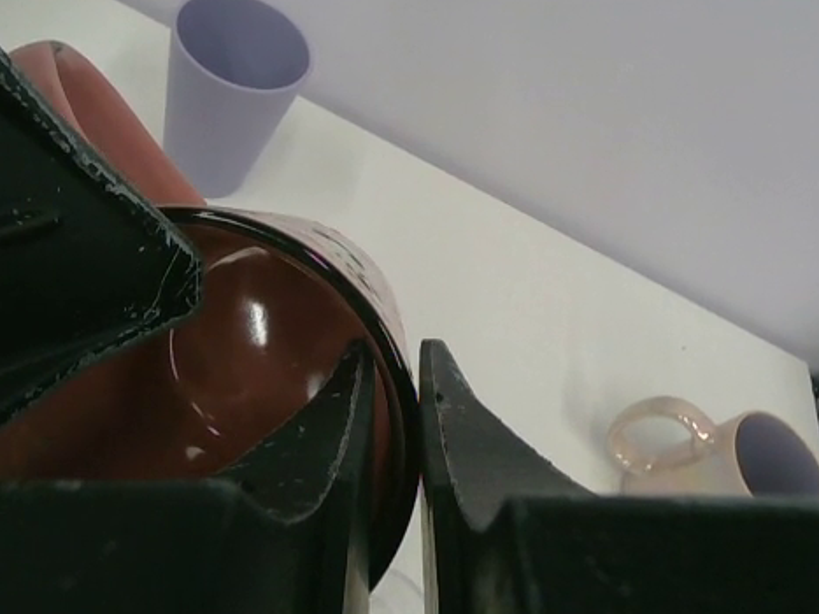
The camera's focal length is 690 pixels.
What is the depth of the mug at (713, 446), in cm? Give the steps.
Actual size ≈ 13.5 cm
Endpoints: (607, 444), (807, 448)
Apparent size = sqrt((807 - 607)^2 + (448 - 444)^2) = 200 px
Distance = focal length * actual size / apparent size = 690 * 13.5 / 200 = 46.6 cm
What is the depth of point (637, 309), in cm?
64.8
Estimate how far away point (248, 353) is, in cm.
19.1
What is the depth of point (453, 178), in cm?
63.0
